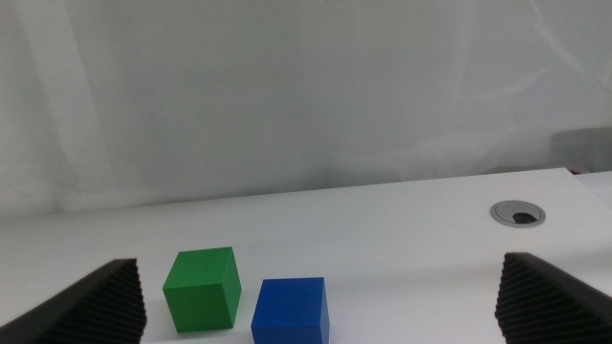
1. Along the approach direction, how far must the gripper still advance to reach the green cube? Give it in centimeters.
Approximately 20.0cm
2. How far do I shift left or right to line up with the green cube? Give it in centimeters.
Left 9.2cm
